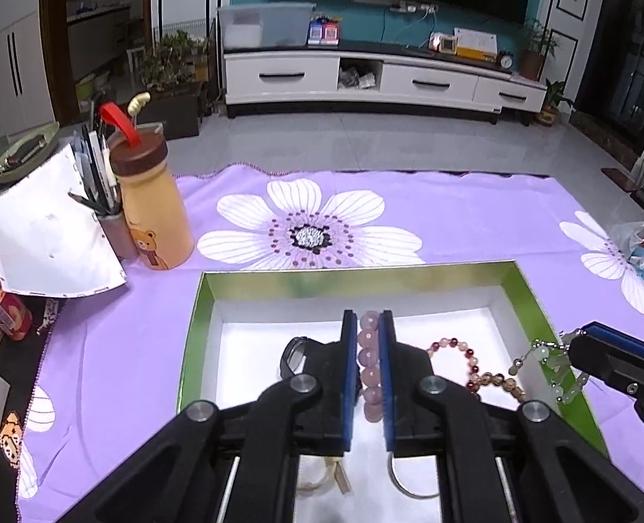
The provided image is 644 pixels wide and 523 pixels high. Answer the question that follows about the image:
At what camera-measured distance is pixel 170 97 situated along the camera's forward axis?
1.387m

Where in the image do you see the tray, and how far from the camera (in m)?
(360, 276), 0.267 m

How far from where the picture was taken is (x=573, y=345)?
119 mm

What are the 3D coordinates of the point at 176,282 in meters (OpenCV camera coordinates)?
(-0.161, 0.025, 0.340)

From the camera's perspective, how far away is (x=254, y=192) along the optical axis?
45.6 cm

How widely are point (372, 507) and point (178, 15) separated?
219.0cm

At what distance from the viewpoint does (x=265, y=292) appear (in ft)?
0.901

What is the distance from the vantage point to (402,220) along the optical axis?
16.71 inches

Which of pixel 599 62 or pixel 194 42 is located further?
pixel 599 62

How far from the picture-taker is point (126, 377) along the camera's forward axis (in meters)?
0.258

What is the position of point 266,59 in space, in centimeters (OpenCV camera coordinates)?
(-31.1, -101.2, 144.9)

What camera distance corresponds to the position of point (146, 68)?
4.662 feet

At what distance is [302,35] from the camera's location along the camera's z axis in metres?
1.420

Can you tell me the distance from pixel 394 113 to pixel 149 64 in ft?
4.837

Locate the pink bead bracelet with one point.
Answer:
(369, 368)

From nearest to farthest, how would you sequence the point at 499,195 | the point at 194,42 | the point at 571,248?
1. the point at 571,248
2. the point at 499,195
3. the point at 194,42

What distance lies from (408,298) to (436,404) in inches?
8.90

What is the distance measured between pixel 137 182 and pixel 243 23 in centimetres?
152.7

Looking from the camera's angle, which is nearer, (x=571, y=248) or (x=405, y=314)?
(x=405, y=314)
